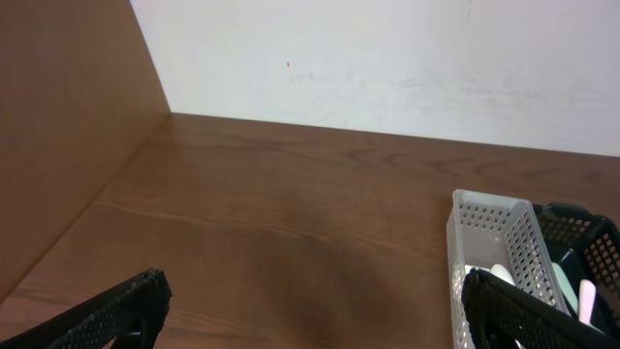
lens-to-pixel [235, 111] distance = 33.5 inches
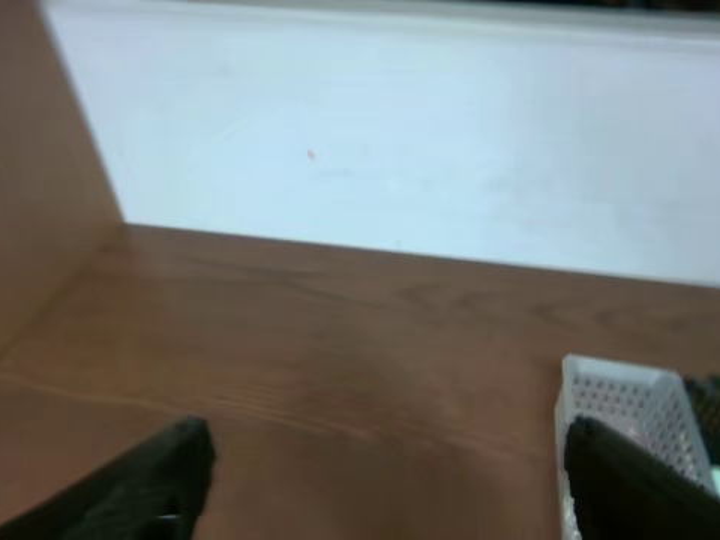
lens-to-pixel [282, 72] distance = 25.9 inches
